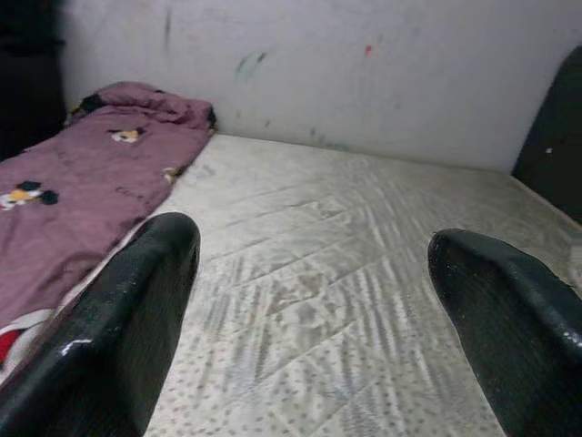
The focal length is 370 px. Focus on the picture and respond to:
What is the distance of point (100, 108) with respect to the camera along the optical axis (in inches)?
53.43

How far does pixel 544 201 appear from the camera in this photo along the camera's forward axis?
131.7cm

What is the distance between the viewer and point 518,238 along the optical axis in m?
1.04

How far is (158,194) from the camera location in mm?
944

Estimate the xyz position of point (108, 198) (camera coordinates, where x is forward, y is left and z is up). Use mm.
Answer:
(869, 433, 46)

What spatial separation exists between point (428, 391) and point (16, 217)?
2.779 ft

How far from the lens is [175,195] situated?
3.222 ft

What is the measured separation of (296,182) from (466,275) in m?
1.08

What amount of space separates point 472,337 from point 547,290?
0.077 feet

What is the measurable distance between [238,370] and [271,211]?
1.618 ft

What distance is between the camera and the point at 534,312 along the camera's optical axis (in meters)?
0.06

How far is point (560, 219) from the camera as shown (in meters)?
1.20

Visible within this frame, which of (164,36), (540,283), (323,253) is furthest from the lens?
(164,36)

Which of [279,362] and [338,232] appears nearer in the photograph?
[279,362]

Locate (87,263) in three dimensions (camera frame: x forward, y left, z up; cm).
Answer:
(68.5, 38.0, -8.4)

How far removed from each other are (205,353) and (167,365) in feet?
1.71

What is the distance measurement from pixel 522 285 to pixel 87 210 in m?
0.90

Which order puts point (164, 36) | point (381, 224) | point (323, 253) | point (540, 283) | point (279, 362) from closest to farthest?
point (540, 283) < point (279, 362) < point (323, 253) < point (381, 224) < point (164, 36)

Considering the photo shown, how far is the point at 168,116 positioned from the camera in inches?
53.66

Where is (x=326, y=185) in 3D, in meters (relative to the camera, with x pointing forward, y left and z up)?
(1.174, -0.109, 0.105)

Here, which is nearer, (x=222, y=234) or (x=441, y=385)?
(x=441, y=385)

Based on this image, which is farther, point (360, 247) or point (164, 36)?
point (164, 36)

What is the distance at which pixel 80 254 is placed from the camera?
2.239ft
